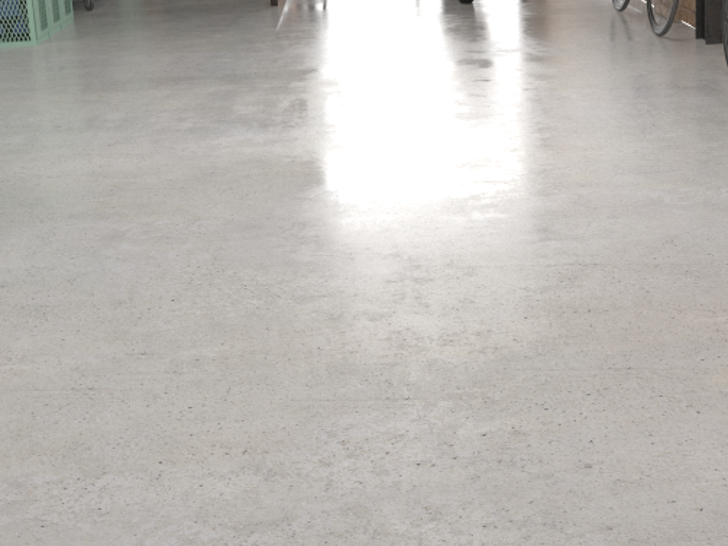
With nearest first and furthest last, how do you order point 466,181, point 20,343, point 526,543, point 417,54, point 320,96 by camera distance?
point 526,543 < point 20,343 < point 466,181 < point 320,96 < point 417,54

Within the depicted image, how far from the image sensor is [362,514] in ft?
7.51

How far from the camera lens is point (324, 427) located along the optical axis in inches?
103

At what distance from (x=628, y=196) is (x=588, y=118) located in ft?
3.82

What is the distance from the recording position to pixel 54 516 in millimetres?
2364

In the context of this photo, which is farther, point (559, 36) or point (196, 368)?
point (559, 36)

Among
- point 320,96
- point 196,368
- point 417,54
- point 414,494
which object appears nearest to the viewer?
point 414,494

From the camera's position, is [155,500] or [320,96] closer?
[155,500]

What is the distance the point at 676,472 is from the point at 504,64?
4.30 metres

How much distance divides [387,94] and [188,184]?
1589mm

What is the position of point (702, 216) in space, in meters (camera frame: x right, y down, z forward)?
(1.01, -0.17, 3.79)

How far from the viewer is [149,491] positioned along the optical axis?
242 centimetres

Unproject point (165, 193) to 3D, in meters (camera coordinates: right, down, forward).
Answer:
(-0.67, -0.27, 4.41)

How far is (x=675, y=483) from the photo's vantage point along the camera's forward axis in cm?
232

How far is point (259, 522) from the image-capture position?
2292mm

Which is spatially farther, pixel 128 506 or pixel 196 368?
pixel 196 368

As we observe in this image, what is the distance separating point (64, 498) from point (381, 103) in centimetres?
348

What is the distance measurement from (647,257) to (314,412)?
1.22m

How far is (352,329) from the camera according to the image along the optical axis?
311cm

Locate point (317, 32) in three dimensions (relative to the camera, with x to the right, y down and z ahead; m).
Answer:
(-0.29, -1.48, 7.81)

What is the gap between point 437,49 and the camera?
22.8 feet

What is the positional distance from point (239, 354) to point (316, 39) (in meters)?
4.78

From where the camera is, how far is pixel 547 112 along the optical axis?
5.29 m
